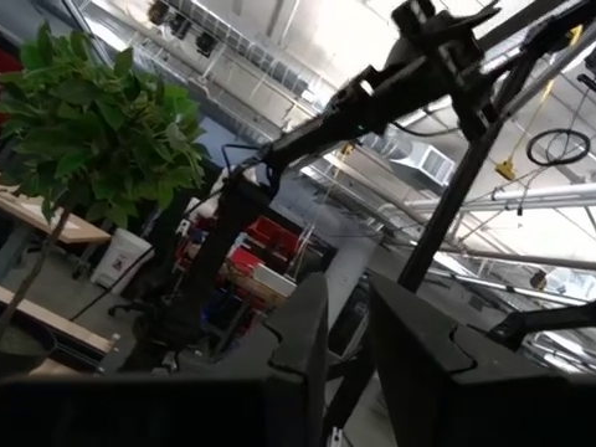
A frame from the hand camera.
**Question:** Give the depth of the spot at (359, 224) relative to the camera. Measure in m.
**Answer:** about 5.160 m

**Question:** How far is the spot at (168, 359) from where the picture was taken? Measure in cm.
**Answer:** about 71.3 cm

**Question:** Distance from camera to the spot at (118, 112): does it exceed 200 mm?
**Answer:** yes

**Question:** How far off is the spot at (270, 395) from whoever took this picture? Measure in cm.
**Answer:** about 3.6 cm

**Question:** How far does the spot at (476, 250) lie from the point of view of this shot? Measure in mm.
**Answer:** about 4712 mm

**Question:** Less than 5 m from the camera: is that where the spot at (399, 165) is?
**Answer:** yes

